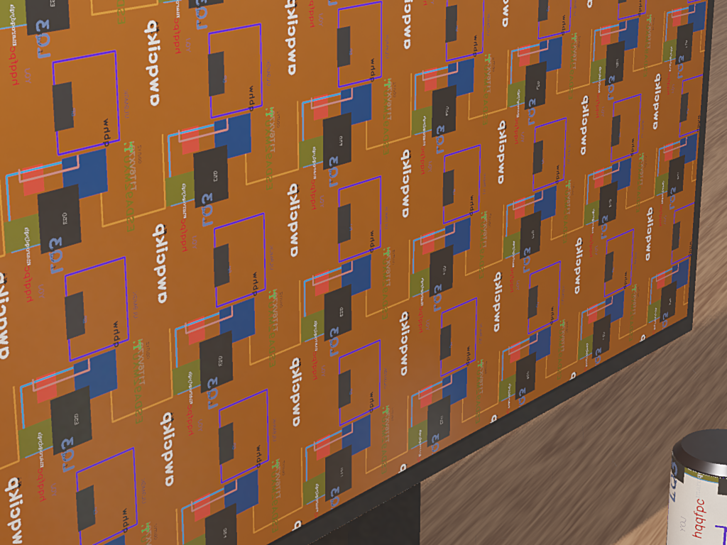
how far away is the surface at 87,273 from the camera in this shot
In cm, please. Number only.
56.2

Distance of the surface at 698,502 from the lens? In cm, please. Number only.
78.9

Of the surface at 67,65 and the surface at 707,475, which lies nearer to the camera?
surface at 67,65

